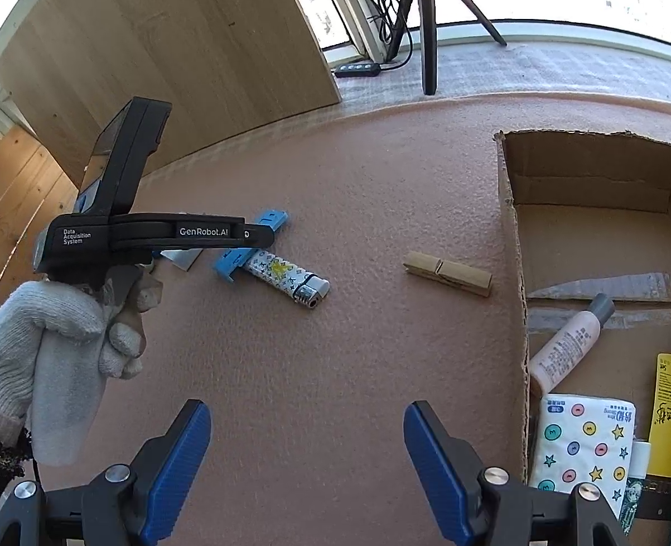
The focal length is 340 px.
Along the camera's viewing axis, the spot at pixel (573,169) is 18.7 centimetres out.
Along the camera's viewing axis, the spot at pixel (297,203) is 31.4 centimetres out.
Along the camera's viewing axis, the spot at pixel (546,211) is 21.2 centimetres out.
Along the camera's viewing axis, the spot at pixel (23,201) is 48.4 centimetres out.
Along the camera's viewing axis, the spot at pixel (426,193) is 26.6 centimetres out.
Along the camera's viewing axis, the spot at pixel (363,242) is 26.1 centimetres out.
